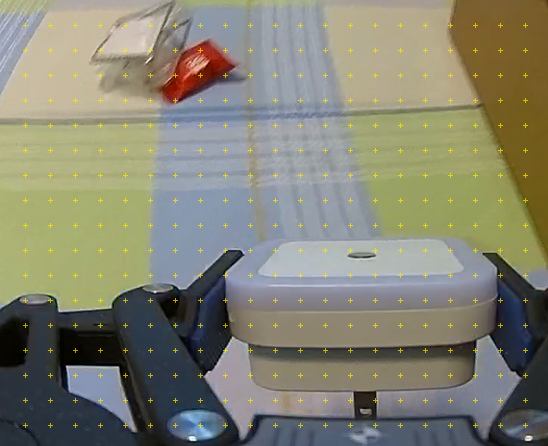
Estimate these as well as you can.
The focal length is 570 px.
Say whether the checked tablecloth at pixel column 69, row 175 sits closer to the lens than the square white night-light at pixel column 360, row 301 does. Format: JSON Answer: {"value": false}
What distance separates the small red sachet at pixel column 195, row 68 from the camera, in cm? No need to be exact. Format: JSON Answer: {"value_cm": 44}
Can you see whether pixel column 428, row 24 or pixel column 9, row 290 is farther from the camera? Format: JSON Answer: {"value": "pixel column 428, row 24"}
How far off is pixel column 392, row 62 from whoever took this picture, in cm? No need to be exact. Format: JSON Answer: {"value_cm": 49}
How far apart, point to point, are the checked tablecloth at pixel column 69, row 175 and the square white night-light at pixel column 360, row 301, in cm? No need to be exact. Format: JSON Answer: {"value_cm": 32}
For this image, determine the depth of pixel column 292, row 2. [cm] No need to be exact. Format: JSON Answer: {"value_cm": 55}
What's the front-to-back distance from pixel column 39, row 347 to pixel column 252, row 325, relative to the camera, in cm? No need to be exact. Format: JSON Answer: {"value_cm": 4}
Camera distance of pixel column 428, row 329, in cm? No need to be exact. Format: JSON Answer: {"value_cm": 11}
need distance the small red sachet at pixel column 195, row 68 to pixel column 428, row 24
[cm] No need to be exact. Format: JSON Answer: {"value_cm": 25}
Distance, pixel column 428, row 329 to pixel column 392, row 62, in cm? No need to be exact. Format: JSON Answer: {"value_cm": 42}
